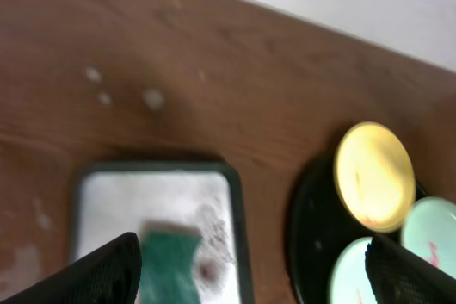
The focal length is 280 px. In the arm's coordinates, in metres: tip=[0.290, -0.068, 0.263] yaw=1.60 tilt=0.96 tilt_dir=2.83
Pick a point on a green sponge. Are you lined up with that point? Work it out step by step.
Green sponge: at (167, 285)
Going straight down, the gripper lands at: (151, 265)
Error right in the image ≈ 0.018 m
Error up in the image ≈ -0.019 m
Image right, in the arm's axes = (cos(yaw), sin(yaw)) = (cos(1.60), sin(1.60)) = (-0.029, 1.000)
Image up, in the arm's axes = (-sin(yaw), cos(yaw)) = (-1.000, -0.029)
Move = error right × image right + error up × image up = 0.018 × (-0.029, 1.000) + (-0.019) × (-1.000, -0.029) = (0.018, 0.019) m
New position = tip + move = (0.290, -0.068) + (0.018, 0.019) = (0.308, -0.049) m
Distance to move = √(0.018² + 0.019²) = 0.026 m
Lined up (within 0.02 m)? 0.026 ≥ 0.02, so no
